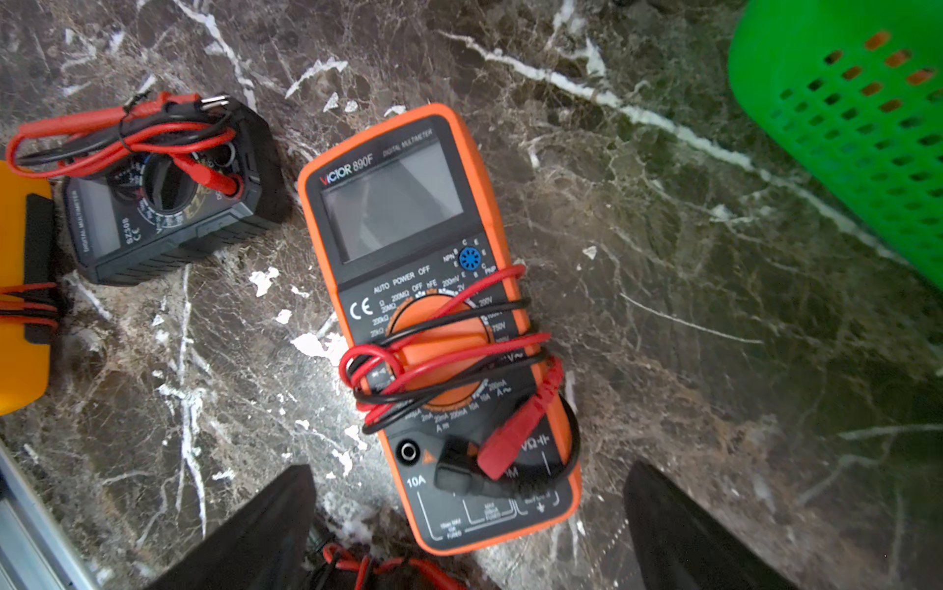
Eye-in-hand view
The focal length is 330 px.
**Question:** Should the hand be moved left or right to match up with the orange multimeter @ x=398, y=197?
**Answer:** left

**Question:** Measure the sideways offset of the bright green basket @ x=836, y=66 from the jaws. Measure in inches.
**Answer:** right by 4.8 in

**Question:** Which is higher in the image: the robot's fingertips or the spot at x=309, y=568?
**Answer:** the robot's fingertips

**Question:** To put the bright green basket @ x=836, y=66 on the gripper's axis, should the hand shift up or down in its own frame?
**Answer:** up

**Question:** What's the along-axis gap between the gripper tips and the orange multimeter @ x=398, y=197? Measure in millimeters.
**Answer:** approximately 78 mm

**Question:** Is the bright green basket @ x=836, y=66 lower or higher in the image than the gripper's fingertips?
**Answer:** higher

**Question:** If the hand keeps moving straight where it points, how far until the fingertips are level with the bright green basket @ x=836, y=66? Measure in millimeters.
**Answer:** approximately 68 mm

